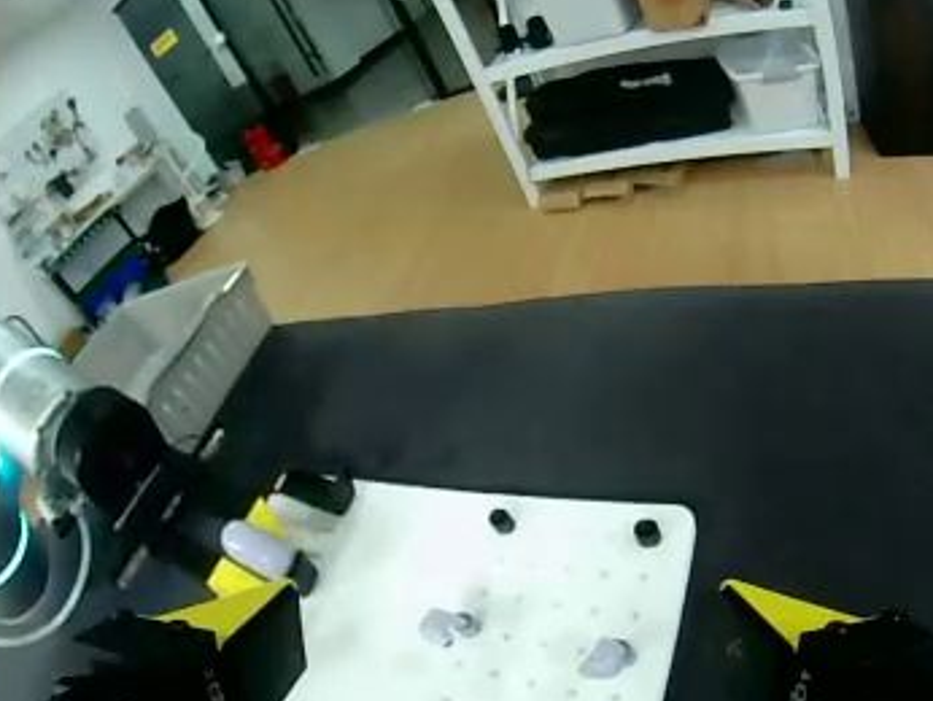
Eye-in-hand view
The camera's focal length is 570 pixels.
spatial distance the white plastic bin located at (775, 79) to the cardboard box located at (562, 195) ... 0.863 m
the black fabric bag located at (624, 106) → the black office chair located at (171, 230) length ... 3.458 m
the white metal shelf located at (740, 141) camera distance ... 1.633 m
